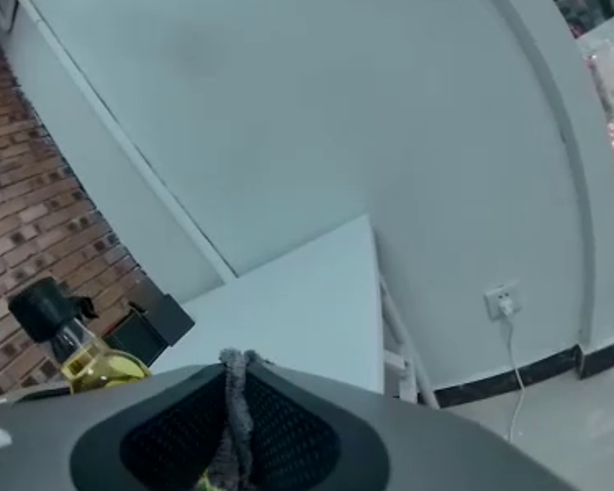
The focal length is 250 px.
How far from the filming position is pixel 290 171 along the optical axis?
1.689 ft

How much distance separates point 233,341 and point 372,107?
18.40 inches

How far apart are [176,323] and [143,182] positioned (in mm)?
441

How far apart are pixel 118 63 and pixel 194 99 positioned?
292 millimetres

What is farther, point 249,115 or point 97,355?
point 249,115

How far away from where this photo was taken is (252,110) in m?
0.466

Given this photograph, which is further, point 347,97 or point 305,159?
point 305,159

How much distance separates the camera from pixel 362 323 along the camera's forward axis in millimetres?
249

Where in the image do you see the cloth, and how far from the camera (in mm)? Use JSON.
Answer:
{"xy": [238, 396], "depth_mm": 97}

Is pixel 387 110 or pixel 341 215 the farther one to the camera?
pixel 341 215

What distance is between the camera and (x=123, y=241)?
2.536 feet

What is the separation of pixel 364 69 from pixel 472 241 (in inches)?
15.17

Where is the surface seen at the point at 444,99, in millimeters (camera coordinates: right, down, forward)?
(247, -246, 383)

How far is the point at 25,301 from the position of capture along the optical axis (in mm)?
72

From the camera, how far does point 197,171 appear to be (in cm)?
56.6

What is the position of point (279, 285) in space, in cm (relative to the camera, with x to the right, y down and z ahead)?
(-5.0, 7.5, 45.4)

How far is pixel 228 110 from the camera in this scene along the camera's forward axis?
1.562 feet

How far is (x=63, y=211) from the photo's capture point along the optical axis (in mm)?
607
